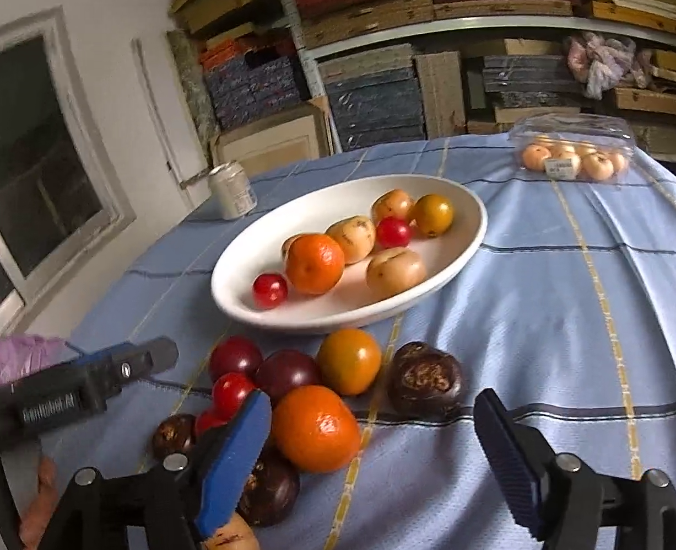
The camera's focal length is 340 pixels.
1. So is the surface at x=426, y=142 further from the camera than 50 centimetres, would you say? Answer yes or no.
yes
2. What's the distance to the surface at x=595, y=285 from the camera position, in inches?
The depth is 7.9 inches.
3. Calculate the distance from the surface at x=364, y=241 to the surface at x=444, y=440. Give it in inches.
It's about 6.8 inches.
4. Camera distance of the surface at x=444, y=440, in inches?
6.0 inches or so.
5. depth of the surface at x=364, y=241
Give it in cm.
That's 28.1 centimetres.
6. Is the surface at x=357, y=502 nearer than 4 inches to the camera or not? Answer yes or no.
no
